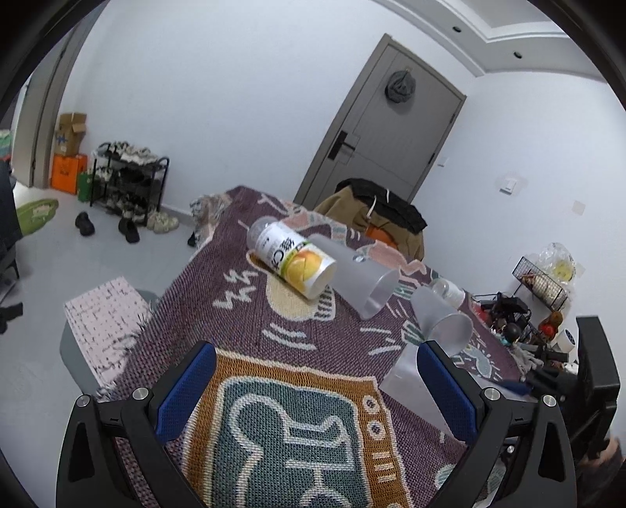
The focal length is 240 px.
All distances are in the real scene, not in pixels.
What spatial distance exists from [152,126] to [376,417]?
80.31 inches

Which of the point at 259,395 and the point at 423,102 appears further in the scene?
the point at 423,102

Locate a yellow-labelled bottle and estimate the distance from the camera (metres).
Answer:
[291, 257], 0.302 metres

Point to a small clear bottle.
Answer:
(449,291)

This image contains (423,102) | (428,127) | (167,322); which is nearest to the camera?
(167,322)

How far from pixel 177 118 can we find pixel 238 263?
1693 mm

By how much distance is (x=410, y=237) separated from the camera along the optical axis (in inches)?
45.25

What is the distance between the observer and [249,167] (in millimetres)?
1560

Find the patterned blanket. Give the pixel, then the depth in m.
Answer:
[282, 430], 0.152 m

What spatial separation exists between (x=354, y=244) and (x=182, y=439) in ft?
1.716

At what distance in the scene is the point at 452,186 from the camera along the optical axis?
4.690 ft

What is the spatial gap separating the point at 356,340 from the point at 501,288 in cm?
107.4

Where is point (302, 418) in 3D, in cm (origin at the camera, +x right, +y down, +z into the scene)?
(-1.1, 12.0, 17.1)

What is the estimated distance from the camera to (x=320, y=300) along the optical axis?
333mm

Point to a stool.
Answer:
[105,320]

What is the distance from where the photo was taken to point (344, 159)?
162.0 cm

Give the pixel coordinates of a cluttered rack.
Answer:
(539, 281)

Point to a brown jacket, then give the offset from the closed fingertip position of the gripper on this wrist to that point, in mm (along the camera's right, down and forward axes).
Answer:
(375, 218), offset (301, -300, 1033)

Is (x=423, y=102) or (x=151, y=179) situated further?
(x=423, y=102)

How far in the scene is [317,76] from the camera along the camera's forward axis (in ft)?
4.134

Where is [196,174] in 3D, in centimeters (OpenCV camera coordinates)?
(-87.6, -71.2, 151.6)

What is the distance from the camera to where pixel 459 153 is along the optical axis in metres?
1.401

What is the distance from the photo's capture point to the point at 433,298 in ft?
1.320
